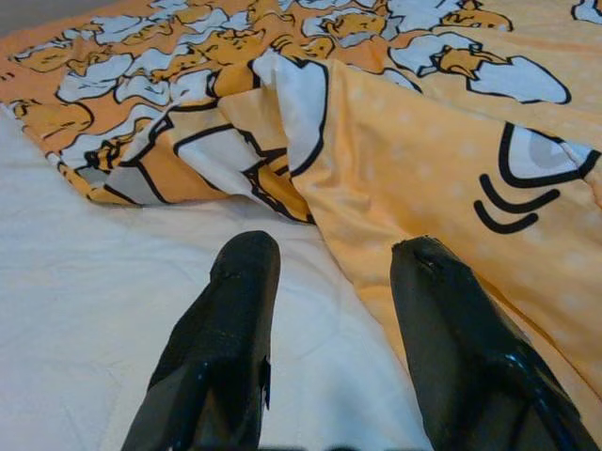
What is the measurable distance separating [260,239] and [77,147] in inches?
18.37

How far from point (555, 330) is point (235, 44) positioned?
2.104ft

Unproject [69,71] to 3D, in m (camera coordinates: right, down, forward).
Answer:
(-0.419, -0.277, 0.679)

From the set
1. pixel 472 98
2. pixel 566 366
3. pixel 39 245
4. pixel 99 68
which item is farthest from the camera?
pixel 99 68

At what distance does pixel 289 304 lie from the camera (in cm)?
28.1

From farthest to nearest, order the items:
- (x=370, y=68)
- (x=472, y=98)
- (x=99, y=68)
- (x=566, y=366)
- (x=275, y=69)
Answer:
(x=99, y=68), (x=370, y=68), (x=472, y=98), (x=275, y=69), (x=566, y=366)

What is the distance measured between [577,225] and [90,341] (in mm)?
333

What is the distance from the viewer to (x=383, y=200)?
29.7 centimetres

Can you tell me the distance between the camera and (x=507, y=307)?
0.256 meters

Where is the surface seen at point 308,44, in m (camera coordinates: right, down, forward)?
(0.006, -0.295, 0.620)

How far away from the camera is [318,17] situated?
28.50 inches

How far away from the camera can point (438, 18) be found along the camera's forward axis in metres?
0.630

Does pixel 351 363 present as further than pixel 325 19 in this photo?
No

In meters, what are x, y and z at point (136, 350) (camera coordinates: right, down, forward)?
(-0.119, 0.088, 0.272)

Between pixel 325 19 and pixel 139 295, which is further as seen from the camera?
pixel 325 19

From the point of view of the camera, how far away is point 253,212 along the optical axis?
1.181 ft

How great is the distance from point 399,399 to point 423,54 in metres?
0.472

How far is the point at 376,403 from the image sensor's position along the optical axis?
22.1 cm

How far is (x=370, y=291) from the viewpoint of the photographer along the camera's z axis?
26.6 centimetres

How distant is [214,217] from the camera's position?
1.192 feet

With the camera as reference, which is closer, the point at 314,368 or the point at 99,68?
the point at 314,368

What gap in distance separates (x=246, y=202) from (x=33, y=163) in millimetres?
303

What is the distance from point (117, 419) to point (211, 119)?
25.0 centimetres
